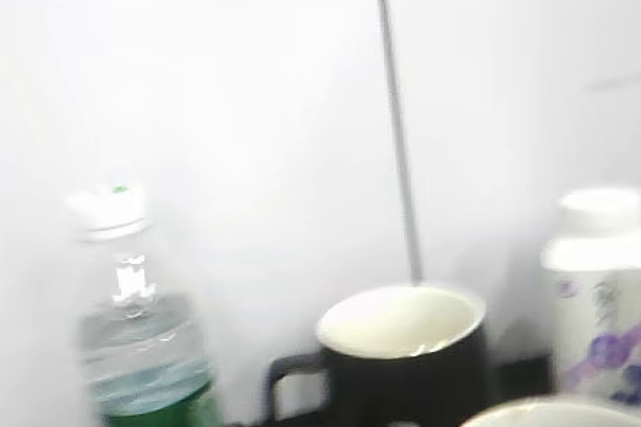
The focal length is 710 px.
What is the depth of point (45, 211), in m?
0.382
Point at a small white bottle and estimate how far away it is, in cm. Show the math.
Pixel: (607, 270)
Edge pixels: (603, 187), (609, 398)
Size in pixels = √((609 - 603)² + (398 - 187)²) = 211 px
Real size ≈ 11.1 cm
Depth = focal length · real size / size in pixels = 710 · 11.1 / 211 = 37.4 cm
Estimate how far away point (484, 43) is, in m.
0.411
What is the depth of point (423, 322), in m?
0.373
